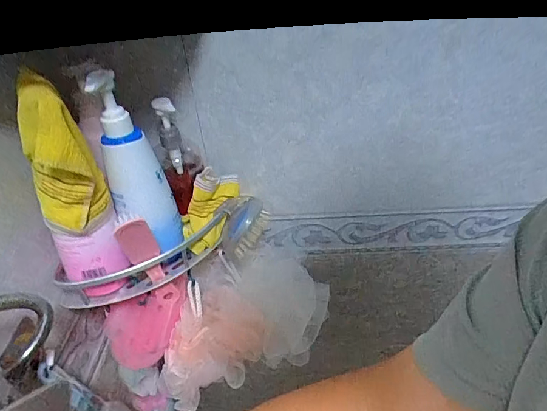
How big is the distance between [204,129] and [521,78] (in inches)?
16.09

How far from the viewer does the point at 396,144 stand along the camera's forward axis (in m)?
0.509

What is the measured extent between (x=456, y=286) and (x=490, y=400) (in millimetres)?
487

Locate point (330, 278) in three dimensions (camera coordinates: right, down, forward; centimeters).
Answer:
(10.5, 13.3, 69.0)

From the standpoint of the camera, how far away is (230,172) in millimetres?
534

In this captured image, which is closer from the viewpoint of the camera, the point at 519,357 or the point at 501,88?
the point at 519,357

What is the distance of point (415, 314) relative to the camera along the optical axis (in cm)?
72.4

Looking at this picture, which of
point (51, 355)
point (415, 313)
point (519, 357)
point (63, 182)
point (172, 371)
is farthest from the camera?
point (415, 313)

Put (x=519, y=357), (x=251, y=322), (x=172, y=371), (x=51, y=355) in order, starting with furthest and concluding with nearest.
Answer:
1. (x=251, y=322)
2. (x=172, y=371)
3. (x=51, y=355)
4. (x=519, y=357)

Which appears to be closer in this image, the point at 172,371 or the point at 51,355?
the point at 51,355

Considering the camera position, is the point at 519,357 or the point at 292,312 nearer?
the point at 519,357

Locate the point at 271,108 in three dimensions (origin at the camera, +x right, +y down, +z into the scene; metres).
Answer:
(-0.002, -0.115, 0.446)

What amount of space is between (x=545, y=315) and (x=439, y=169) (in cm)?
36.2

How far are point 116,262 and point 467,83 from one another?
47.0cm

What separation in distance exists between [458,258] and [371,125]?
314 mm

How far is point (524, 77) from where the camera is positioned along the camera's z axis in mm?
463

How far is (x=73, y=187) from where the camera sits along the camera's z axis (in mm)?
364

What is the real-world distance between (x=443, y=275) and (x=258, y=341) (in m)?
0.366

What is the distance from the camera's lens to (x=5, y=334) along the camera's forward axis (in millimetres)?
352

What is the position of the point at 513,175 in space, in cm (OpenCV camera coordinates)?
(35.0, -4.4, 54.6)

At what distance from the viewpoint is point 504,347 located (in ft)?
0.744

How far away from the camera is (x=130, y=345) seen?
0.477 meters

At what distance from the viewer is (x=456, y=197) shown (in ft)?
1.843
